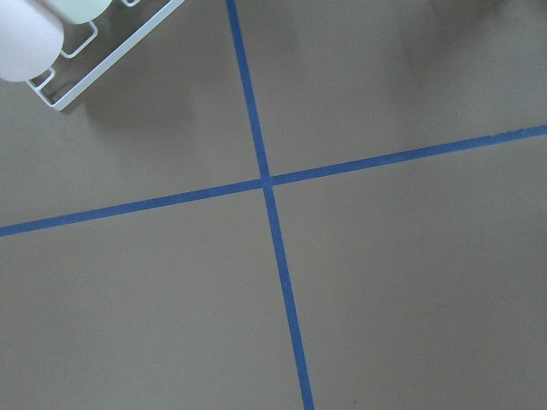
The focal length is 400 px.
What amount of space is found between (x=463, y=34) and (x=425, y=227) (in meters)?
0.205

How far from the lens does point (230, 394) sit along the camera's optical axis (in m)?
0.386

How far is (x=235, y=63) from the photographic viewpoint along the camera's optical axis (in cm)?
41.8

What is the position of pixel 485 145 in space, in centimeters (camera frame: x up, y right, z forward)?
(6.2, 21.2, 39.8)

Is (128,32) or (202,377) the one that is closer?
(202,377)

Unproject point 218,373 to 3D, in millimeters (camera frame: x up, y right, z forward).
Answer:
(-163, -54, 388)

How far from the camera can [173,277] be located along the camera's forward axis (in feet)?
1.310

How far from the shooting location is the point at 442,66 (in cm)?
40.8

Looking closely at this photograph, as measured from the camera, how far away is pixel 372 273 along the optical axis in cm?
39.1

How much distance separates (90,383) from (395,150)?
0.383 m

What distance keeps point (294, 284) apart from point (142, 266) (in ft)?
0.506

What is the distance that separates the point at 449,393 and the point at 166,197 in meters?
0.335

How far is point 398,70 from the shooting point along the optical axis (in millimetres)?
410

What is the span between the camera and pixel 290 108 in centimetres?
41.1

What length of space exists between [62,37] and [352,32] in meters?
0.279

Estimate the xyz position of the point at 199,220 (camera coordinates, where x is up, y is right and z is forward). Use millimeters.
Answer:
(-14, -75, 404)

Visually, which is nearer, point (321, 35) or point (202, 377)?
point (202, 377)

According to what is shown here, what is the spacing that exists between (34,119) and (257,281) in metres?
0.293

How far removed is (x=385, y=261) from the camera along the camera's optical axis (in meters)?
0.391

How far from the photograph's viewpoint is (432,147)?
400 millimetres
